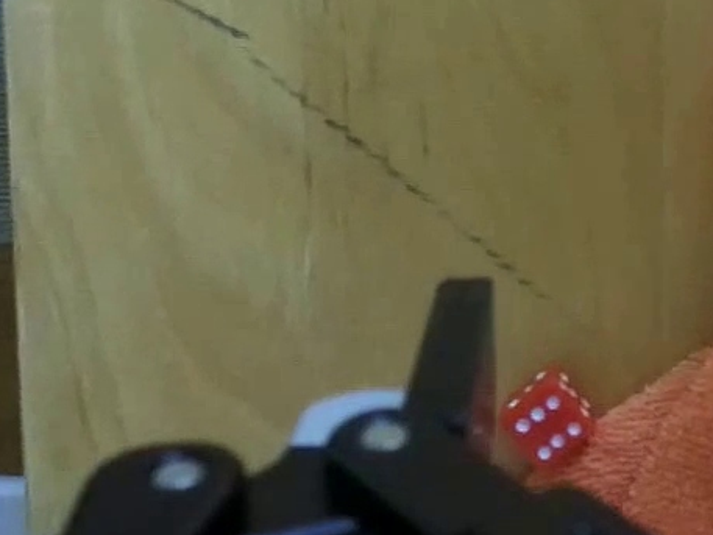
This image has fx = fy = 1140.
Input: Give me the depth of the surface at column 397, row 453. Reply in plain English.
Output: The surface at column 397, row 453 is at a depth of 11.4 cm.
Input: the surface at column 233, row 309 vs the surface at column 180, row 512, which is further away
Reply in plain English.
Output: Of the surface at column 233, row 309 and the surface at column 180, row 512, the one with the larger depth is the surface at column 233, row 309.
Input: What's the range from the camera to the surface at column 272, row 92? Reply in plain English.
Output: The camera sees the surface at column 272, row 92 at a depth of 25.6 cm.
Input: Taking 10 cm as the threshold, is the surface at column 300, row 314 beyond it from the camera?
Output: Yep
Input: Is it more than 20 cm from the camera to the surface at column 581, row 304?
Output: Yep
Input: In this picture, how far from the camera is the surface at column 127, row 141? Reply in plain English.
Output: The camera sees the surface at column 127, row 141 at a depth of 26.5 cm.
